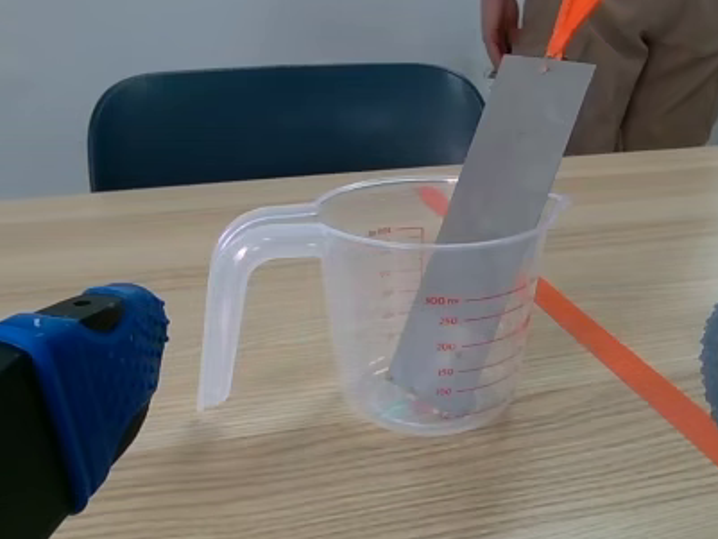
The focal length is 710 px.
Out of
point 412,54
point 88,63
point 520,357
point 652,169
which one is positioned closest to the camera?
point 520,357

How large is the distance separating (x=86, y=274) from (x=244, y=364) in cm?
15.9

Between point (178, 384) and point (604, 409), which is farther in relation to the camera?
point (178, 384)

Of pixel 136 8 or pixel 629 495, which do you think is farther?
pixel 136 8

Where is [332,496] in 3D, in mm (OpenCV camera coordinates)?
(-10, 81, 246)

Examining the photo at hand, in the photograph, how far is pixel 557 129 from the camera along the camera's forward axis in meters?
0.28

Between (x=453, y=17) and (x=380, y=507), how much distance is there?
1683mm

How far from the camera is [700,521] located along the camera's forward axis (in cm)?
23.1

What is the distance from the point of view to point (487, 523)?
0.23 m

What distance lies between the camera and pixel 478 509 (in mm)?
238

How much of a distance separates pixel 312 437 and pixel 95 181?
20.49 inches

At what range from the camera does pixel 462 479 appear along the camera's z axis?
25.4 centimetres

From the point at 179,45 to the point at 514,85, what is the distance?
1097 mm

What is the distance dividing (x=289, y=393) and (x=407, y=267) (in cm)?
10.4

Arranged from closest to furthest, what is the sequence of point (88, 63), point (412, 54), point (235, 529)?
point (235, 529) < point (88, 63) < point (412, 54)

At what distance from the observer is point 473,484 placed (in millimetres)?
250

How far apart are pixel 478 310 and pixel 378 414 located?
62 millimetres

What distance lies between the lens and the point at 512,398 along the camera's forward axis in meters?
0.30

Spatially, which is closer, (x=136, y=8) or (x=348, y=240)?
(x=348, y=240)

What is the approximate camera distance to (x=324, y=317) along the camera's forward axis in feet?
1.24

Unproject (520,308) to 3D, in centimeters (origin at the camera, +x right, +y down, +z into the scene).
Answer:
(5.9, 1.5, 25.7)

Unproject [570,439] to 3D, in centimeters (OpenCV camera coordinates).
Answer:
(8.4, 6.8, 27.6)

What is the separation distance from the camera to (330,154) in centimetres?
78.8
